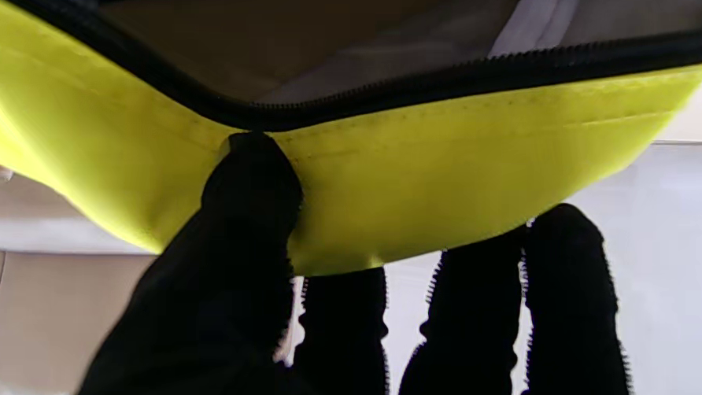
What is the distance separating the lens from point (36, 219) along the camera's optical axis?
2.087 ft

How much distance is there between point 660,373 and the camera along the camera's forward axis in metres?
0.51

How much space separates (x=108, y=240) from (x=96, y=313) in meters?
0.10

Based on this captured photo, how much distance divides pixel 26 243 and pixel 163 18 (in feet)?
2.12

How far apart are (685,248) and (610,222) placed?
8.7 centimetres

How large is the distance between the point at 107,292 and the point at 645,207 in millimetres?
738

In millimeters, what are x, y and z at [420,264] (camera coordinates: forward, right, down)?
(550, 88, 85)

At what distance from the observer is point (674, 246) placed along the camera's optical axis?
1.733 ft

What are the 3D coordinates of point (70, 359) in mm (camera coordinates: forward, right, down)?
(599, -385, 221)

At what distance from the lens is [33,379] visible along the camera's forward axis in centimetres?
60.3

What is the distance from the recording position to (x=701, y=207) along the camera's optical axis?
52.6 cm

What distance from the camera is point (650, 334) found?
1.702ft

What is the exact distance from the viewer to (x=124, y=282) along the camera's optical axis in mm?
620

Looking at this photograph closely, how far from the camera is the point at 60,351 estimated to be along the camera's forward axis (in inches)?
23.87
